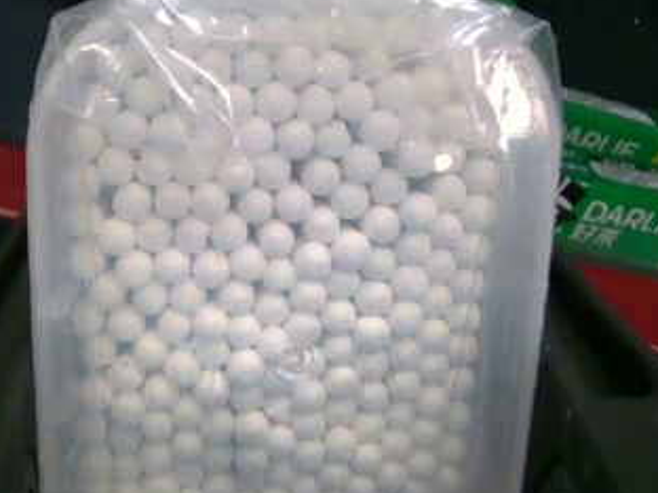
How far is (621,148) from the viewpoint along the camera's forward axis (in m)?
0.443

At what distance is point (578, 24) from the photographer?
24.92 inches

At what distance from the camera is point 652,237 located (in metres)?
0.407

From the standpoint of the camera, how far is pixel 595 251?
1.325ft

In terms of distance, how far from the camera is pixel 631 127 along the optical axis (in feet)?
1.450
